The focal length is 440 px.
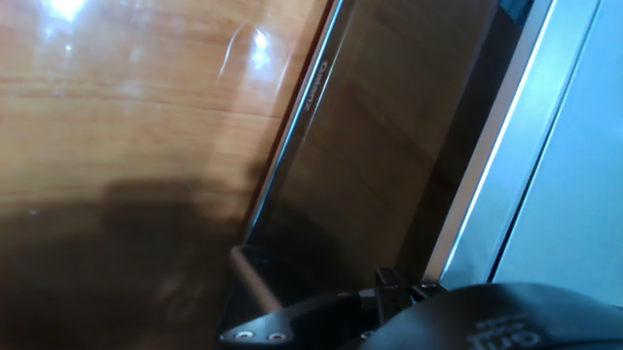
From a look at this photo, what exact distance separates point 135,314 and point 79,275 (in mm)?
65

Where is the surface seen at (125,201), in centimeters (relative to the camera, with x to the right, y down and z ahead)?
(-17.0, 2.2, 39.1)

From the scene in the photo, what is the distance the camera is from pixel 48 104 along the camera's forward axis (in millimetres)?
349

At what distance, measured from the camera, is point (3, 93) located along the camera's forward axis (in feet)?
1.099

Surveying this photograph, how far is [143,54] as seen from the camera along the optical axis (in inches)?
14.62

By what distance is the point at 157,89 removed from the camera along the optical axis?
382 mm

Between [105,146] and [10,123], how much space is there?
6.9cm

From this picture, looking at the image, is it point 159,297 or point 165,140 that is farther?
point 159,297

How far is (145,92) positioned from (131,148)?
0.162 feet

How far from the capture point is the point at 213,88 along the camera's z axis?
40.3 centimetres

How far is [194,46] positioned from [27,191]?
181mm

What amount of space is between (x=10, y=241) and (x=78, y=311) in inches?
3.33

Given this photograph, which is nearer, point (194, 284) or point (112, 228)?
point (112, 228)

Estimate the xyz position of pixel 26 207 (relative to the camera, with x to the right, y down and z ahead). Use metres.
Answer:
(-0.236, 0.025, 0.358)

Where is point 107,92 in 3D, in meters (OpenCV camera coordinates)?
(-0.174, -0.070, 0.366)

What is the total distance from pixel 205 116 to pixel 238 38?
7.7 centimetres

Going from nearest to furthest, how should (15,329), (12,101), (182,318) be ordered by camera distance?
(12,101), (15,329), (182,318)

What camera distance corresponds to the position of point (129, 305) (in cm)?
41.3

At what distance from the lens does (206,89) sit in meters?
0.400

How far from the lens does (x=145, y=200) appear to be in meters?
0.399

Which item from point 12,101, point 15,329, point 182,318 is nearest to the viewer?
point 12,101

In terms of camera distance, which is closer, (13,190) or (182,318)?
(13,190)

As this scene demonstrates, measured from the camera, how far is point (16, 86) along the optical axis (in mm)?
337
